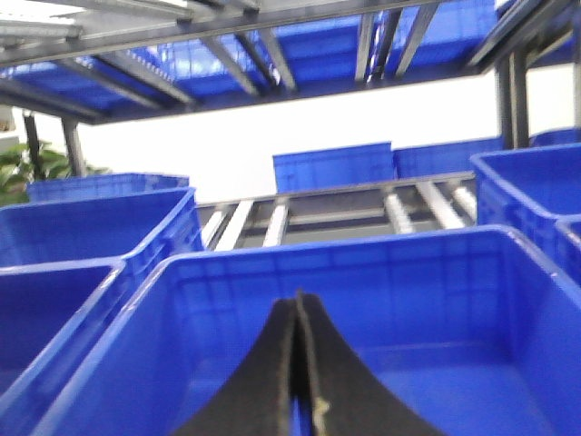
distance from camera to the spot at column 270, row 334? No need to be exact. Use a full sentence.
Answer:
The distance between the camera and the spot at column 270, row 334 comes out to 9 cm.
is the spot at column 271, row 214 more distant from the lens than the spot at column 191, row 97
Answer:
no
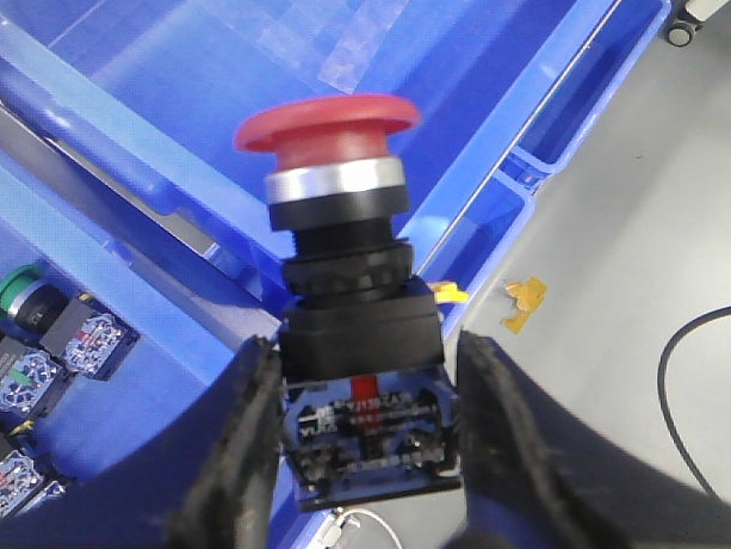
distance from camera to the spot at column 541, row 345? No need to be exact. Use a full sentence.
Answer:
The distance between the camera and the spot at column 541, row 345 comes out to 121 cm.
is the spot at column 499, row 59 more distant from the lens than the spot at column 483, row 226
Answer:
no
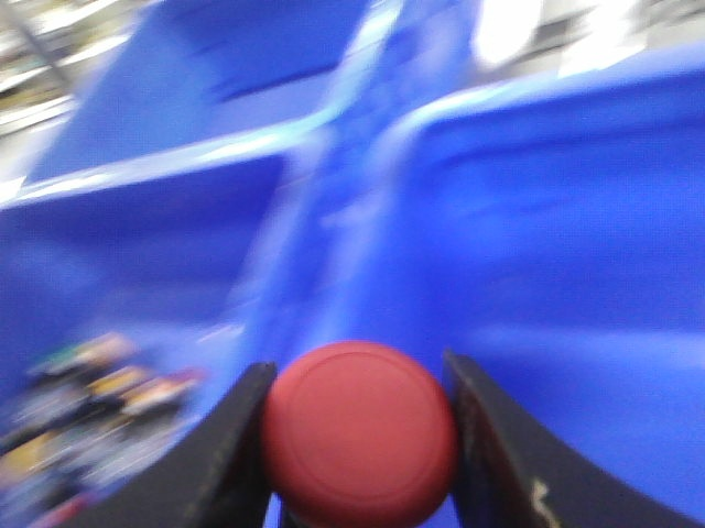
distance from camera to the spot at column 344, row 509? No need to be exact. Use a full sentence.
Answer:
The distance between the camera and the spot at column 344, row 509 comes out to 9 cm.
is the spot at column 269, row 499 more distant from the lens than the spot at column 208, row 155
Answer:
no
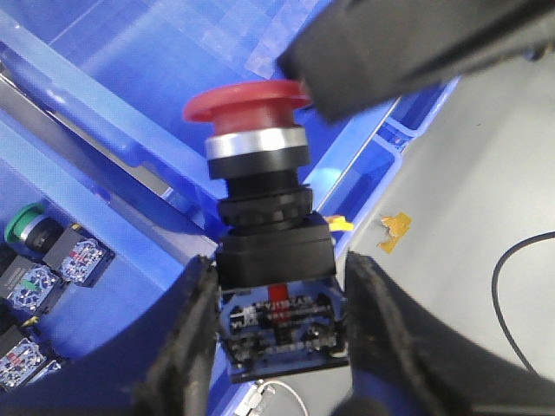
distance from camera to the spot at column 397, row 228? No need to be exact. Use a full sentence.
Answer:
The distance between the camera and the spot at column 397, row 228 comes out to 122 cm.
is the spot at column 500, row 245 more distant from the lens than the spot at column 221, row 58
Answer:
yes
